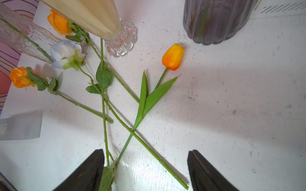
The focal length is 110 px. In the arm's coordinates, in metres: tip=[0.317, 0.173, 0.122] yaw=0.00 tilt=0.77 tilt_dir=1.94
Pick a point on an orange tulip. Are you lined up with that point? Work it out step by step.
Orange tulip: at (173, 57)
Spot straight below the gripper: (168, 139)
Offset right in the picture ≈ 0.019 m
Offset up in the picture ≈ 0.136 m
Picture right, in the arm's axes = (cos(yaw), sin(yaw)) = (cos(0.00), sin(0.00)) = (1.000, 0.000)
Picture up, in the arm's axes = (-sin(yaw), cos(yaw)) = (0.000, 1.000)
Move = offset right · picture right + offset up · picture up = 0.019 · (1.000, 0.000) + 0.136 · (0.000, 1.000) = (0.019, 0.136) m
New position = tip + move = (0.317, 0.173) + (0.019, 0.136) = (0.336, 0.309) m
Distance to move = √(0.019² + 0.136²) = 0.137 m
Lined up (within 0.02 m)? 0.137 ≥ 0.02, so no
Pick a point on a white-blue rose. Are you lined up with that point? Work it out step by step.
White-blue rose: at (66, 52)
Spot straight below the gripper: (168, 139)
Offset right in the picture ≈ -0.250 m
Offset up in the picture ≈ 0.192 m
Picture right, in the arm's axes = (cos(yaw), sin(yaw)) = (cos(0.00), sin(0.00)) = (1.000, 0.000)
Picture up, in the arm's axes = (-sin(yaw), cos(yaw)) = (0.000, 1.000)
Move = offset right · picture right + offset up · picture up = -0.250 · (1.000, 0.000) + 0.192 · (0.000, 1.000) = (-0.250, 0.192) m
New position = tip + move = (0.317, 0.173) + (-0.250, 0.192) = (0.067, 0.365) m
Distance to move = √((-0.250)² + 0.192²) = 0.315 m
Lined up (within 0.02 m)? 0.315 ≥ 0.02, so no
